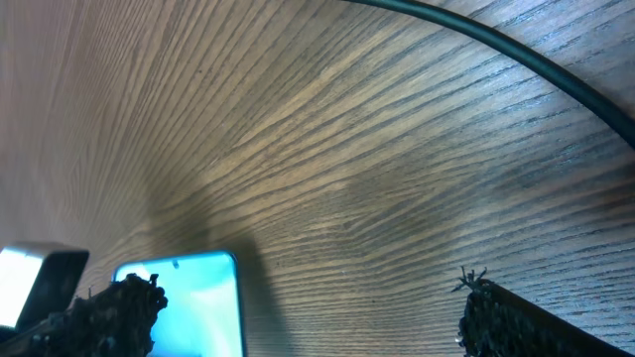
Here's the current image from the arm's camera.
Projected onto the approach axis, the distance from the fingertips to the phone comes to 2.7 in.
The side offset from the fingertips to the phone works out to 2.9 in to the left.
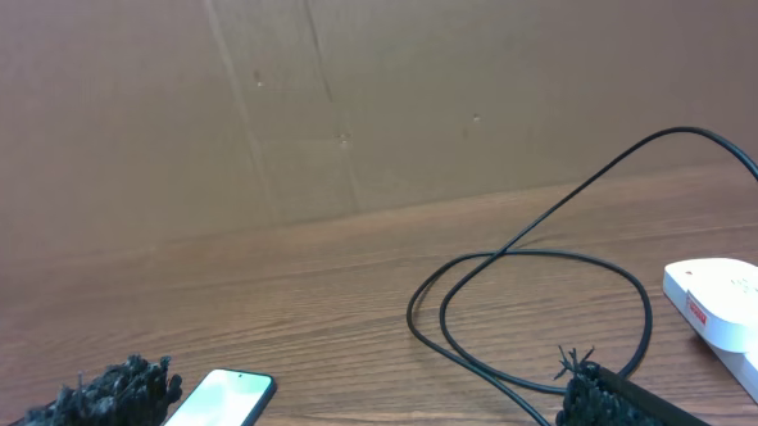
Projected onto the approach axis, the distance from the fingertips to the white adapter comes to 6.3 in.
The side offset from the fingertips to the white adapter works out to 9.0 in to the right.
